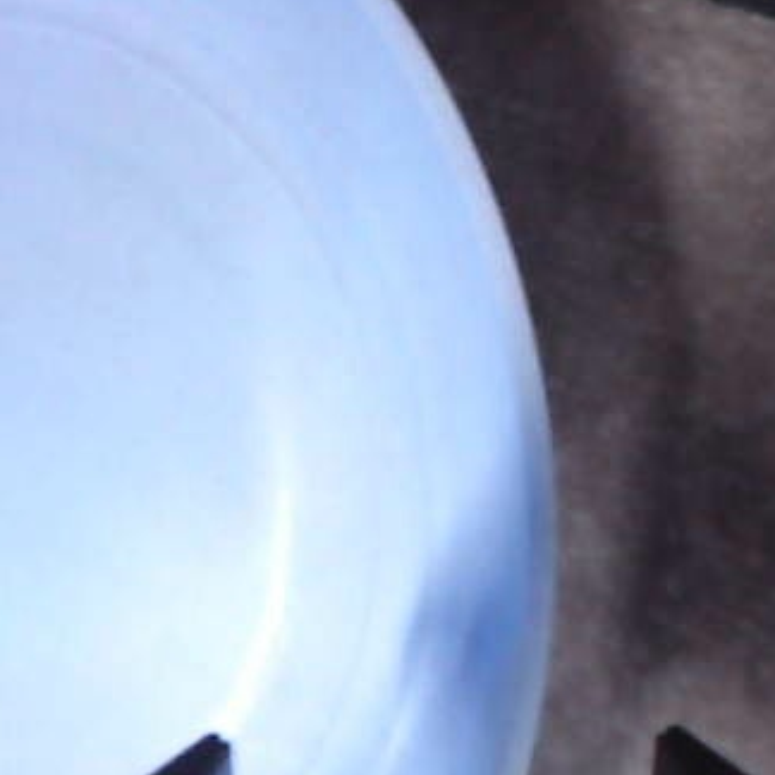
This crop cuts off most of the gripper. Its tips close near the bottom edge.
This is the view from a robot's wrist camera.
| gripper lateral delta to the plate seen at (13, 415) (centimetres; use signs: + is left) | +6.4 |
| jaw tips to the plate seen at (13, 415) forward along the gripper's axis (centimetres) | 5.1 |
| Wrist image vertical direction from the gripper axis for the plate seen at (13, 415) | up |
